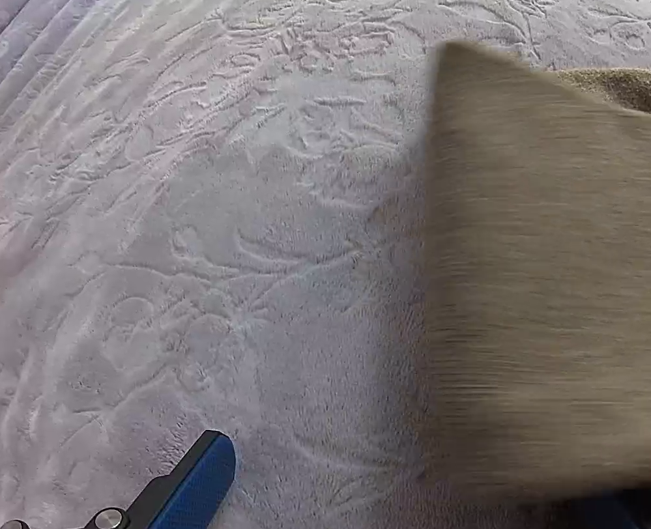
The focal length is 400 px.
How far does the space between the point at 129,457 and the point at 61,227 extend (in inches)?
5.56

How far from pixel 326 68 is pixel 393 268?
0.364 ft

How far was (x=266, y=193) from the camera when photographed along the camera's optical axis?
153 mm

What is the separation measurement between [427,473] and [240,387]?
6.4cm

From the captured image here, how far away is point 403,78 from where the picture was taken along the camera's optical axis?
159mm

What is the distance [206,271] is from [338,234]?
5.2cm

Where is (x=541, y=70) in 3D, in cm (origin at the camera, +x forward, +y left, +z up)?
(14.2, -8.7, 8.8)

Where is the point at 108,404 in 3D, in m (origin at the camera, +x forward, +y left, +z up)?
(0.140, 0.090, -0.052)

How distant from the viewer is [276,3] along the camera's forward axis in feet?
0.73

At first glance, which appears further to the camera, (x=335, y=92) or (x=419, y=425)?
(x=335, y=92)

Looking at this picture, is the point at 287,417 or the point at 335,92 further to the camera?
the point at 335,92

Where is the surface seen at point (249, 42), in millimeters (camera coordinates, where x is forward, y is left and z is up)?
(208, 49, 129)

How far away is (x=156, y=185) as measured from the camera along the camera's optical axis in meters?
0.18

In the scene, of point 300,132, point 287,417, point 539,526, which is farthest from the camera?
point 300,132

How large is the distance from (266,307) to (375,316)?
0.04m

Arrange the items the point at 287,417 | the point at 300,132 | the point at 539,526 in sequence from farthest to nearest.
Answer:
the point at 300,132
the point at 287,417
the point at 539,526

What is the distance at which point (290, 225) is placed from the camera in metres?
0.14

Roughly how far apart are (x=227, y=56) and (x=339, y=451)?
0.691 ft

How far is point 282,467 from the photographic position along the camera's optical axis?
0.11m

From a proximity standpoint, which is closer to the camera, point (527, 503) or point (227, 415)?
point (527, 503)

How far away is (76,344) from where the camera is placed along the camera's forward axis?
0.519 ft

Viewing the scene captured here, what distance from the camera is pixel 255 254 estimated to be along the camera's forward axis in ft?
0.47

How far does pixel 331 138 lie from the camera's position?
0.15 m
